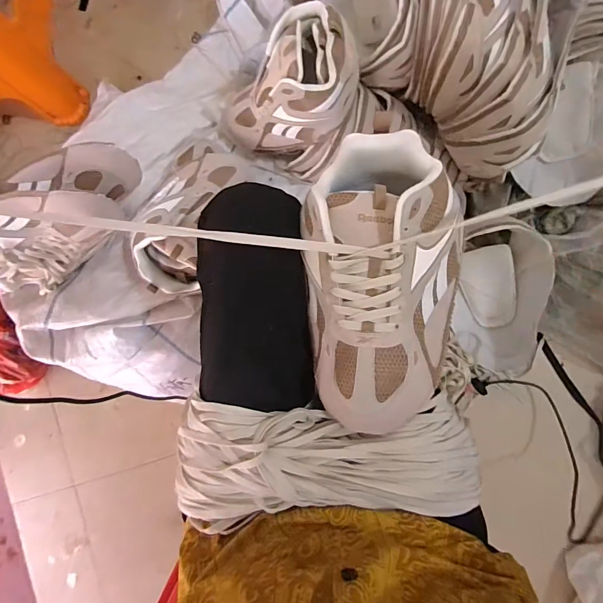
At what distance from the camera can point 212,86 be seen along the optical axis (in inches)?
28.84

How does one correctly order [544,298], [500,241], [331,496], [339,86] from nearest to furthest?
[331,496] < [339,86] < [544,298] < [500,241]

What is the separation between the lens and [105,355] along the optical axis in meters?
0.61

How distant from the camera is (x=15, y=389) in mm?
713

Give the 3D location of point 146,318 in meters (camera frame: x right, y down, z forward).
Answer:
(-0.255, 0.028, 0.620)

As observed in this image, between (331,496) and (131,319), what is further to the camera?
(131,319)

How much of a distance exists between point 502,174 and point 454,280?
0.31 metres

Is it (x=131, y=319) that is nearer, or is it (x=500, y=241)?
(x=131, y=319)

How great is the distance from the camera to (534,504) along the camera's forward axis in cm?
71.8

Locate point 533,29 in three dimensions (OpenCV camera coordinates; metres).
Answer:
(0.284, -0.334, 0.462)

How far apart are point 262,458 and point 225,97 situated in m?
0.65

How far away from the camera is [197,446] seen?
36.1 cm

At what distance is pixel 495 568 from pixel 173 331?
21.52 inches

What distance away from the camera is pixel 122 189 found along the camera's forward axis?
1.891 ft

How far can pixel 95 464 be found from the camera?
0.74 metres

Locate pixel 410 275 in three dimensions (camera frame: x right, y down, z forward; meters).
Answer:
(0.096, -0.023, 0.330)

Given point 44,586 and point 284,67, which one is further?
point 44,586

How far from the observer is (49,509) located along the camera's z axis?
73.7 cm

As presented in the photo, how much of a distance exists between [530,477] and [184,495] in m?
0.68

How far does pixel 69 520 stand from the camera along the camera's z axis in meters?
0.74

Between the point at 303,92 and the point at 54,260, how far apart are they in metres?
0.45

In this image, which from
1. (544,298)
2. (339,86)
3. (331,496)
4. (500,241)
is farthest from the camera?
(500,241)

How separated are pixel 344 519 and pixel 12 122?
95.7 cm
